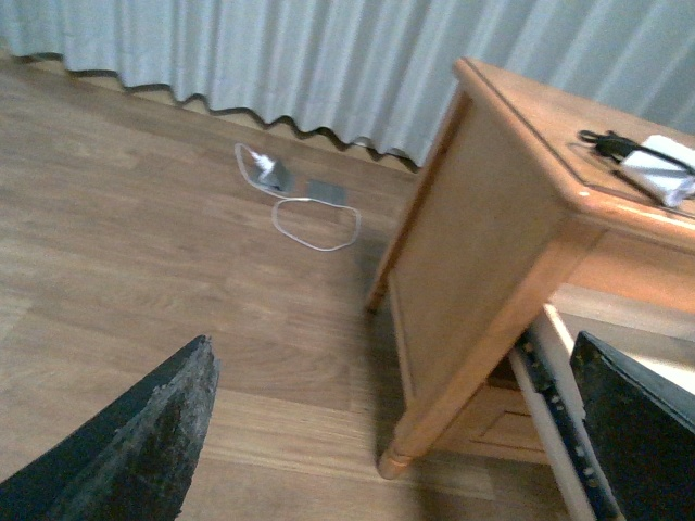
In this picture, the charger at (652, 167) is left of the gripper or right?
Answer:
Right for the charger at (652, 167).
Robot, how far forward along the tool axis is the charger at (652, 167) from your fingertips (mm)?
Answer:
That'd be 250 millimeters.
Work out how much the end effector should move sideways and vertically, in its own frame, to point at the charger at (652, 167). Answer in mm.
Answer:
It's 229 millimeters right and 34 millimeters down in the gripper's frame.
